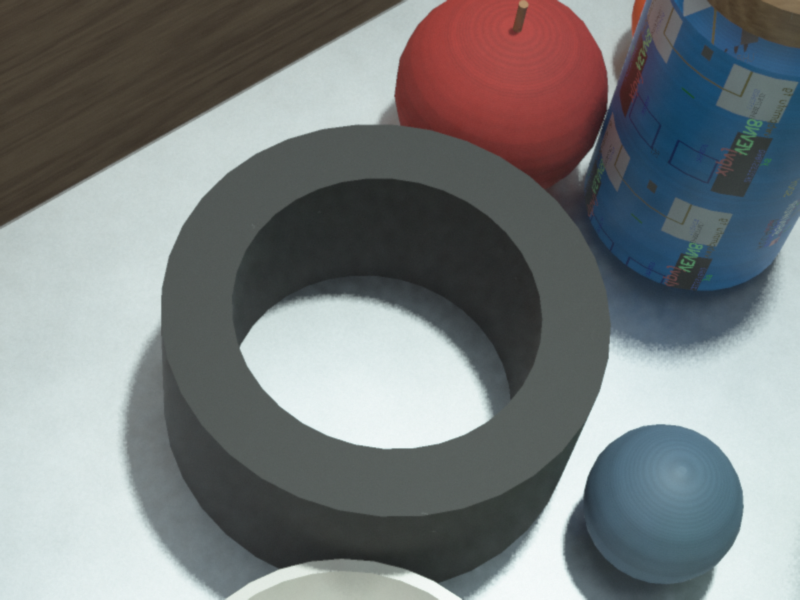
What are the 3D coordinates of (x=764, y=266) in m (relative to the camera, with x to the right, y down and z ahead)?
(0.103, -0.009, 0.475)

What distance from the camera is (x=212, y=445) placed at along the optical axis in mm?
392

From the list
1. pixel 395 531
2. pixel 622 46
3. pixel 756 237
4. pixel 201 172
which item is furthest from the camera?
pixel 622 46

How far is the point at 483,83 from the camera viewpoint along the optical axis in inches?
17.49

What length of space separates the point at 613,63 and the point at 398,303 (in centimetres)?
11.2

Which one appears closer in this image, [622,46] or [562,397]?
[562,397]

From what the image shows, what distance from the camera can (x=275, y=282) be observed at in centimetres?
45.1

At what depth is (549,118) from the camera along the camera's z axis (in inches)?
17.61

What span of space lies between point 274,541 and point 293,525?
0.62 inches

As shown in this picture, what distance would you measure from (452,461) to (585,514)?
4.8 cm

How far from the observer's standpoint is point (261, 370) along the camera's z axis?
45.2 cm

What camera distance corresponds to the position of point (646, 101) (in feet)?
1.395

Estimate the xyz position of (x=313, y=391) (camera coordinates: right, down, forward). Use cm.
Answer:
(-2.3, 2.4, 45.0)

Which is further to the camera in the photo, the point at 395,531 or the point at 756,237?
the point at 756,237

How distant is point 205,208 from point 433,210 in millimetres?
60

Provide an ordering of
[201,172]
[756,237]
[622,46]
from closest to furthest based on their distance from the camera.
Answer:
[756,237]
[201,172]
[622,46]

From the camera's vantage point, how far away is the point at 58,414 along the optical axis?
1.440 ft

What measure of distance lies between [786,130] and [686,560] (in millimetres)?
107

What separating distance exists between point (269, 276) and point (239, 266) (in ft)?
0.110

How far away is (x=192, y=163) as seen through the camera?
48.3 cm

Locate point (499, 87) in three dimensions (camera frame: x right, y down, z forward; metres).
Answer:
(0.026, -0.056, 0.444)

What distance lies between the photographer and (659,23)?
0.407 m

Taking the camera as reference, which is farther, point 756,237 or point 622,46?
point 622,46
